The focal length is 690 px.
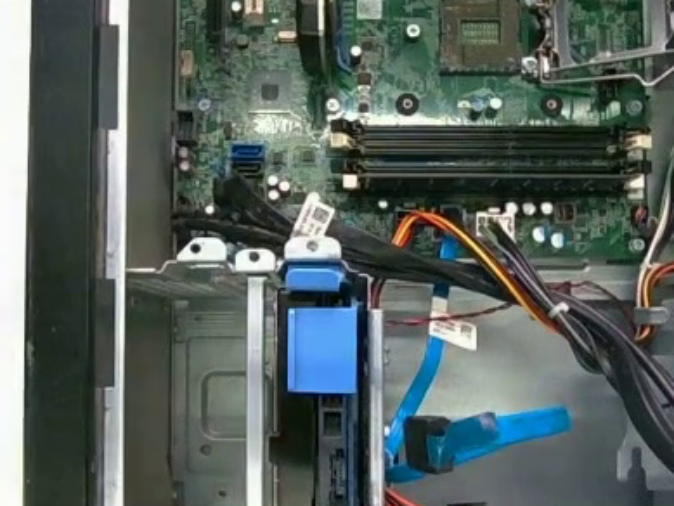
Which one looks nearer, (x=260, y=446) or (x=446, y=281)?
(x=260, y=446)

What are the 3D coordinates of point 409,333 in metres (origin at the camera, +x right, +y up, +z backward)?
(0.039, -0.043, -0.364)

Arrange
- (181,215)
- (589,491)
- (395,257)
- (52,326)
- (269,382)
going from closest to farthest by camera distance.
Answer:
(52,326) → (269,382) → (395,257) → (181,215) → (589,491)

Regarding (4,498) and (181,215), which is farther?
(4,498)

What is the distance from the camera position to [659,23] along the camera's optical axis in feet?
1.13

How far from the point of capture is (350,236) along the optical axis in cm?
28.6

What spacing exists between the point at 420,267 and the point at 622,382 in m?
0.09

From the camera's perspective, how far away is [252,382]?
0.21 metres

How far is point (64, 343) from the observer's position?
0.19m

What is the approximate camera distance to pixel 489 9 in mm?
369

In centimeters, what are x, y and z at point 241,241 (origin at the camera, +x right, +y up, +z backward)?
(-4.2, 0.5, -30.7)

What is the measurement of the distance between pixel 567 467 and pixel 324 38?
0.811 ft

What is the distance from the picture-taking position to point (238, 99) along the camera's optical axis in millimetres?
364

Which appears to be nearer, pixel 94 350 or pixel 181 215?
pixel 94 350

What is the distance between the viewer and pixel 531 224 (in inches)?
13.91

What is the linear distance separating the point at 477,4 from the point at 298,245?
21.9 centimetres

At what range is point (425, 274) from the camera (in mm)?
295

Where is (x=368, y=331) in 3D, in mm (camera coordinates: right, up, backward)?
(10, -26, -222)

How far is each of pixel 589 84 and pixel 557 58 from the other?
22mm

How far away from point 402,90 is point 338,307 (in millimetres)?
184

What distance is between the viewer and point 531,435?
9.28 inches

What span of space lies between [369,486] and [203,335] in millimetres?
172

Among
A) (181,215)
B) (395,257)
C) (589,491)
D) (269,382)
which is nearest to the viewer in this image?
(269,382)
